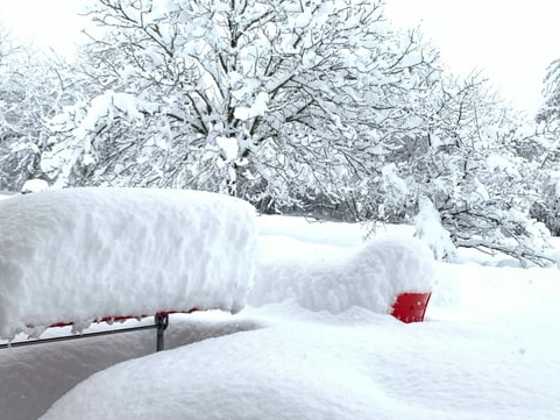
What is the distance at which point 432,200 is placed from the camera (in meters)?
12.9

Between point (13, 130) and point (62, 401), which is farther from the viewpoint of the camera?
point (13, 130)

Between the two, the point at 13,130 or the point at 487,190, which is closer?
the point at 487,190

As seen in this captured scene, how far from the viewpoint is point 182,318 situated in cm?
533

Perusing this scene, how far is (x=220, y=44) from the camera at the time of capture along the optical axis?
34.5 feet

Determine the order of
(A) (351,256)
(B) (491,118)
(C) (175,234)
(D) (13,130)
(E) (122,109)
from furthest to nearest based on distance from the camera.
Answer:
(D) (13,130), (B) (491,118), (E) (122,109), (A) (351,256), (C) (175,234)

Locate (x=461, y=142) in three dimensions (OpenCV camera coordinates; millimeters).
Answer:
(3441, -1283, 12201)

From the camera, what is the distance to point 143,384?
121 inches

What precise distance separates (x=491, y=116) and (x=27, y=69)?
22620 mm

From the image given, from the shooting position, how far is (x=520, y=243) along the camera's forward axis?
12.9 m

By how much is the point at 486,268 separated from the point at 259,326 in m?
5.95

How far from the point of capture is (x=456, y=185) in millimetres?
12204

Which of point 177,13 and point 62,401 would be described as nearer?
point 62,401

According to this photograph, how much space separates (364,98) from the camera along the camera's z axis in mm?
10573

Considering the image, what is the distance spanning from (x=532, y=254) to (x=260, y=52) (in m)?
6.67

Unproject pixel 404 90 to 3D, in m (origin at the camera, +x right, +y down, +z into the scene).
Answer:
(2.17, -2.09, 11.17)

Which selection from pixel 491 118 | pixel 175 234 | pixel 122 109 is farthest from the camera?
pixel 491 118

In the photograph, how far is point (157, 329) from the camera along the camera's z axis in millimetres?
4396

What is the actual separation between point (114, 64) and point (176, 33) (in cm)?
190

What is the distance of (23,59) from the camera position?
33.7 m

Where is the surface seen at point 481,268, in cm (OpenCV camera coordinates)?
(302, 87, 973)

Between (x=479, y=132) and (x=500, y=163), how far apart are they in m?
1.01

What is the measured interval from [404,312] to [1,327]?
350 cm
